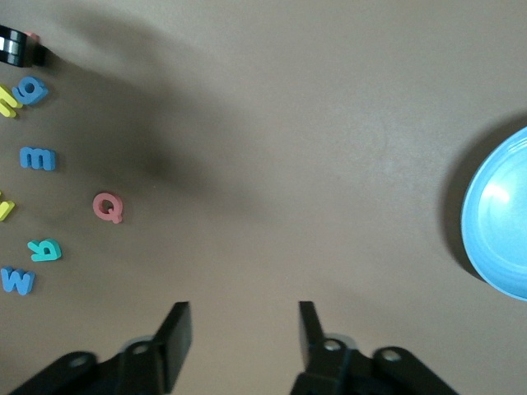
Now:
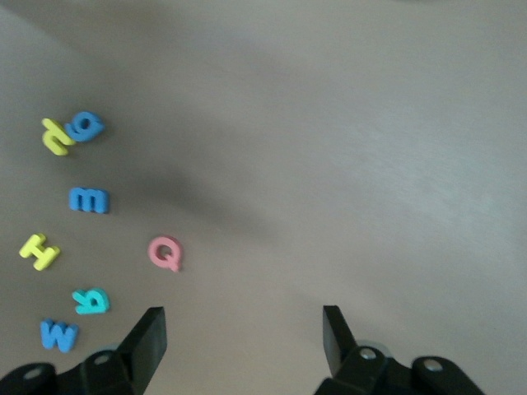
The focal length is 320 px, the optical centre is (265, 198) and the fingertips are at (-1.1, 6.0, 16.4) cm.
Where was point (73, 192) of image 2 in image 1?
[23, 151]
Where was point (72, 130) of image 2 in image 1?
[18, 94]
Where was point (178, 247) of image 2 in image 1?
[119, 202]
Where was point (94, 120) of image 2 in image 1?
[38, 85]
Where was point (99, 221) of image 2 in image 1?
[47, 178]
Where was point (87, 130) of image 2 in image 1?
[32, 94]
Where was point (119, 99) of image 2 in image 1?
[61, 65]
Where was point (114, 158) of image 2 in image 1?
[59, 120]
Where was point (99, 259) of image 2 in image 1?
[49, 212]
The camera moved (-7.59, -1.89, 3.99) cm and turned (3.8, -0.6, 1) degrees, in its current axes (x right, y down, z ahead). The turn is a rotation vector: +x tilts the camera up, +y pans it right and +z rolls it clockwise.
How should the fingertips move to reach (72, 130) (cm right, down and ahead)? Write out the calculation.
Same point in image 1: (18, 94)
Lens distortion: small
Corrected for the turn = (18, 94) rotated by (-3.8, 0.6, -1) degrees = (26, 122)
Parallax in x = 26 - 72 = -46 px
Pixels from centre = 26 - 265 = -239 px
Depth = (focal length * move right - pixels from centre * move ahead) / parallax = (320 * (-7.59) - (-239) * 3.99) / (-46) = (-2428.8 - (-953.61)) / (-46) = -1475.19 / (-46) = 32.1 cm
Right of the camera ≈ -19.6 cm
Down from the camera ≈ -7.0 cm
From the fingertips = (right, down, depth) - fingertips = (-19.6, -7.0, 32.1) - (-1.1, 6.0, 16.4) = (-18.5, -13.0, 15.7) cm
Between the fingers? no
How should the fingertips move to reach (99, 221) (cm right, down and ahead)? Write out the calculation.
Same point in image 1: (47, 178)
Lens distortion: small
Corrected for the turn = (47, 178) rotated by (-3.8, 0.6, -1) degrees = (52, 203)
Parallax in x = 52 - 99 = -47 px
Pixels from centre = 52 - 265 = -213 px
Depth = (focal length * move right - pixels from centre * move ahead) / parallax = (320 * (-7.59) - (-213) * 3.99) / (-47) = (-2428.8 - (-849.87)) / (-47) = -1578.93 / (-47) = 33.6 cm
Right of the camera ≈ -17.6 cm
Down from the camera ≈ 2.4 cm
From the fingertips = (right, down, depth) - fingertips = (-17.6, 2.4, 33.6) - (-1.1, 6.0, 16.4) = (-16.5, -3.6, 17.2) cm
Between the fingers? no
